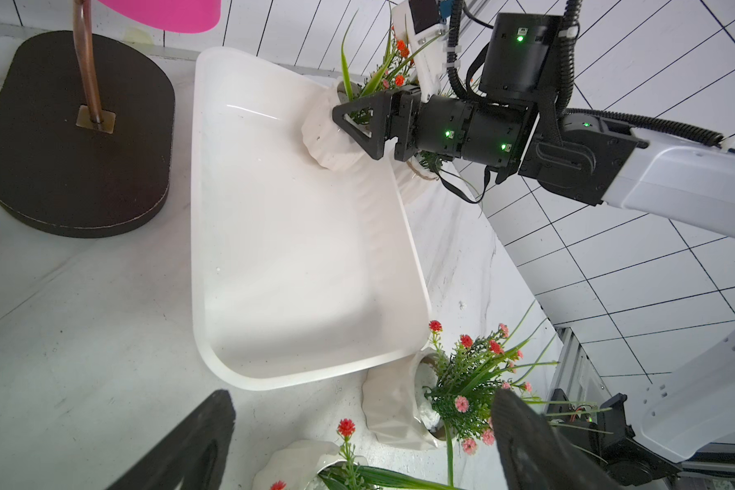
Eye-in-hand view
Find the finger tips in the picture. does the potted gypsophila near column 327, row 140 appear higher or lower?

higher

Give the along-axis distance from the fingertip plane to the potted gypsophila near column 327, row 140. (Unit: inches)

12.6

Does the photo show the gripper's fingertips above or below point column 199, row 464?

above

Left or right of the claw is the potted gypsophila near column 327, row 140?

left

